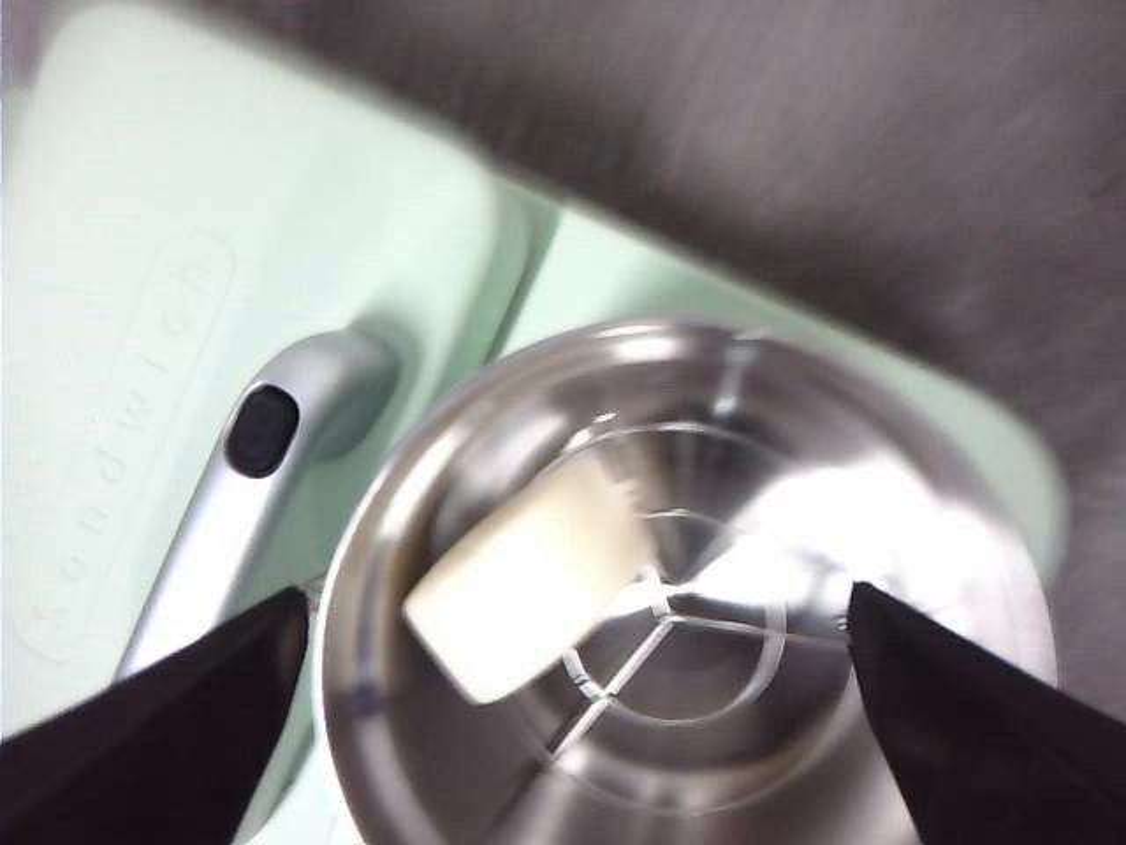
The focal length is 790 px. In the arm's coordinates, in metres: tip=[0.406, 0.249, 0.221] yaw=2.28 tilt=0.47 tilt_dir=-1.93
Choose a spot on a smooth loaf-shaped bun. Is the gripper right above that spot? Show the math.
Smooth loaf-shaped bun: at (523, 578)
Spot straight below the gripper: (648, 551)
Gap right in the picture ≈ -0.027 m
Gap up in the picture ≈ -0.005 m
Picture right, in the arm's axes = (cos(yaw), sin(yaw)) = (cos(2.28), sin(2.28)) = (-0.651, 0.759)
Picture up, in the arm's axes = (-sin(yaw), cos(yaw)) = (-0.759, -0.651)
Move = gap right × picture right + gap up × picture up = -0.027 × (-0.651, 0.759) + (-0.005) × (-0.759, -0.651) = (0.021, -0.017) m
Goal = tip + move = (0.406, 0.249) + (0.021, -0.017) = (0.427, 0.232) m
Distance to move = √(0.021² + (-0.017)²) = 0.027 m
Lined up (within 0.02 m)? 0.027 ≥ 0.02, so no
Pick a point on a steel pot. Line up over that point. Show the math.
Steel pot: at (950, 530)
Spot straight below the gripper: (648, 551)
Gap right in the picture ≈ 0.062 m
Gap up in the picture ≈ 0.010 m
Picture right, in the arm's axes = (cos(yaw), sin(yaw)) = (cos(2.28), sin(2.28)) = (-0.651, 0.759)
Picture up, in the arm's axes = (-sin(yaw), cos(yaw)) = (-0.759, -0.651)
Move = gap right × picture right + gap up × picture up = 0.062 × (-0.651, 0.759) + 0.010 × (-0.759, -0.651) = (-0.048, 0.041) m
Goal = tip + move = (0.406, 0.249) + (-0.048, 0.041) = (0.358, 0.290) m
Distance to move = √((-0.048)² + 0.041²) = 0.063 m
Lined up already (within 0.02 m)? 0.063 ≥ 0.02, so no
